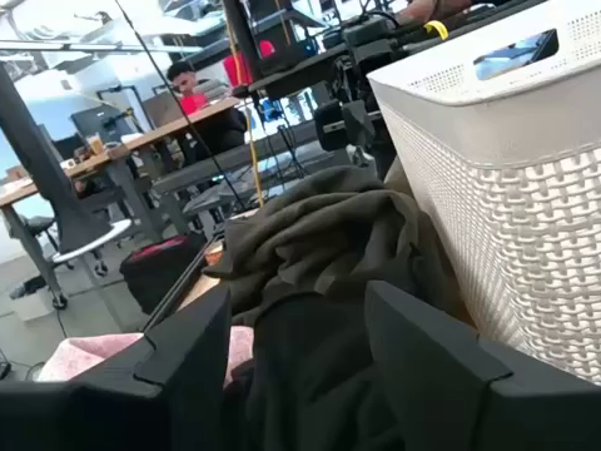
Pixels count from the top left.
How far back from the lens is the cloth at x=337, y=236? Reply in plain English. In this image, the depth of the cloth at x=337, y=236 is roughly 36.9 cm.
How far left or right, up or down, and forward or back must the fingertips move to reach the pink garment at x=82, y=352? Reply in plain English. The TCP reaches the pink garment at x=82, y=352 after a tool-frame translation of 15.7 cm to the left, 14.4 cm down and 16.9 cm forward.
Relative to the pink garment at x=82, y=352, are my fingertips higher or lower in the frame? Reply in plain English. In the frame, the fingertips appear higher than the pink garment at x=82, y=352.
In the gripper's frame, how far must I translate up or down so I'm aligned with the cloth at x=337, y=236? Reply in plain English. The up/down offset of the cloth at x=337, y=236 from the tool axis, in the gripper frame, is 7.6 cm down.
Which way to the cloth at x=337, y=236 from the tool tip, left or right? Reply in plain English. The cloth at x=337, y=236 lies to the gripper's right.
